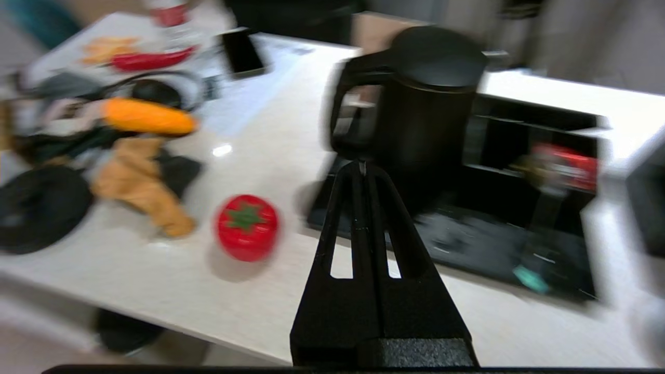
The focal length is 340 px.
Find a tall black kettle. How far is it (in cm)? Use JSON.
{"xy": [426, 71], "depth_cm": 32.5}
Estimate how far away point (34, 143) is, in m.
0.502
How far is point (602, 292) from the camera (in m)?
0.393
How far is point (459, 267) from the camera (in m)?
0.410
